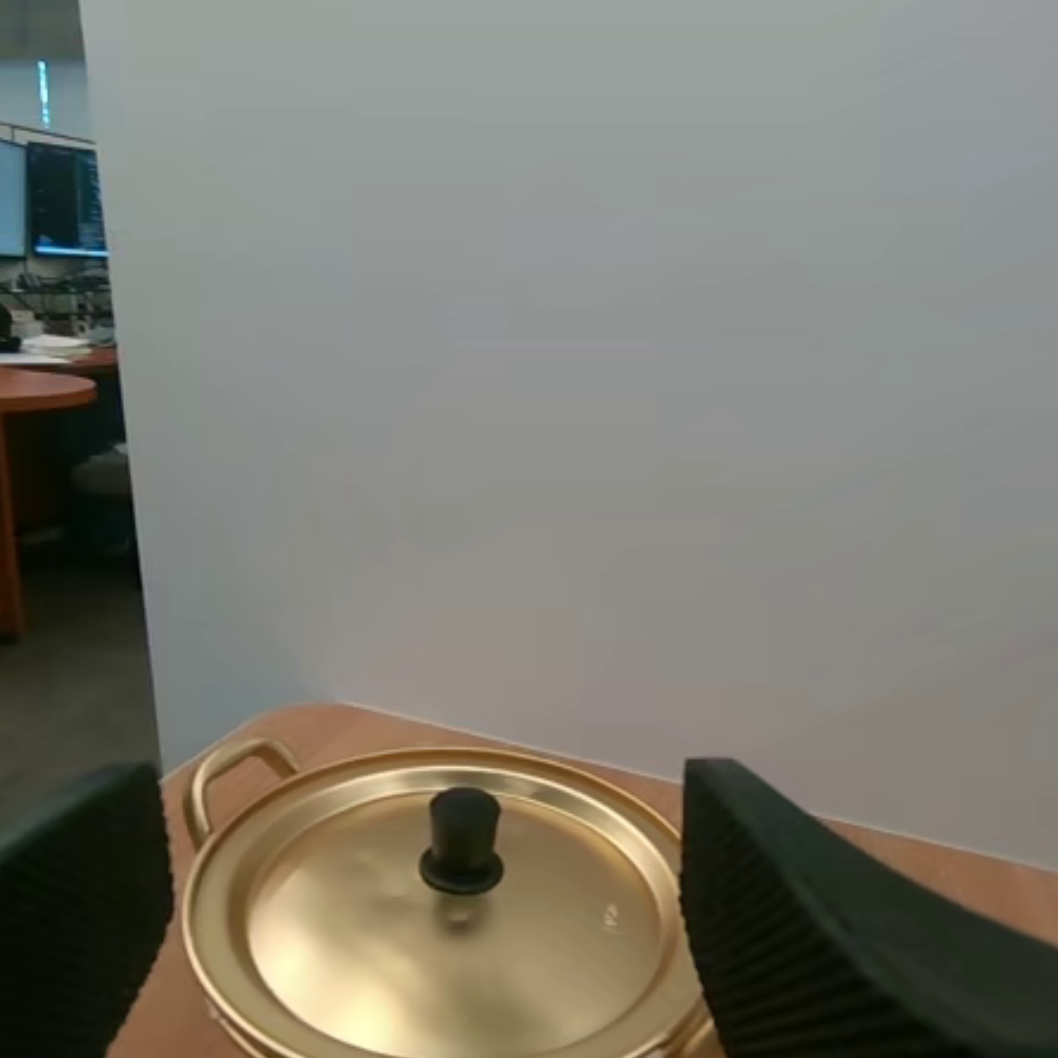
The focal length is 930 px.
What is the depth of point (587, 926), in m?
0.280
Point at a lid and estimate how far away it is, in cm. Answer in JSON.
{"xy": [406, 959], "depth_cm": 26.0}
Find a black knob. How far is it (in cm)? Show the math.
Location: (461, 864)
Edge pixels: (461, 788), (461, 893)
Size in the image = 893 - 788 = 105 px
Actual size ~ 3.1 cm
Depth = focal length * actual size / size in the image = 930 * 3.1 / 105 = 27.5 cm
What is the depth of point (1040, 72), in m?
0.365
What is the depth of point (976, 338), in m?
0.400
